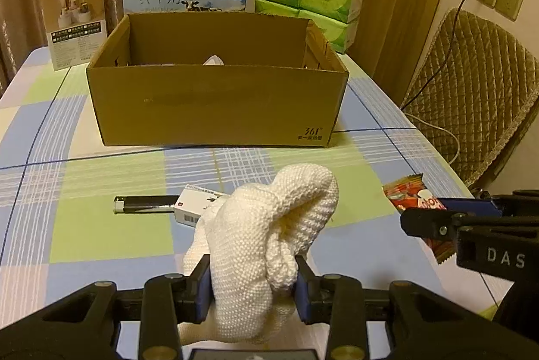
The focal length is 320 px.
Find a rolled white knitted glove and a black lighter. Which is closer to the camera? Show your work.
Rolled white knitted glove: at (263, 247), depth ≈ 12.3 cm
Black lighter: at (142, 206), depth ≈ 35.8 cm
Compare the depths: 12.3 < 35.8
Closer: rolled white knitted glove
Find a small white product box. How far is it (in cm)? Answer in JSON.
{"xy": [76, 20], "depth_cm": 51.3}
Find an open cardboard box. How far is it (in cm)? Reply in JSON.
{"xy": [216, 104], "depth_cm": 39.7}
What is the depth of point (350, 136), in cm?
50.1
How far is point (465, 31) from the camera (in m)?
0.732
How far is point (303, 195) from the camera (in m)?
0.139
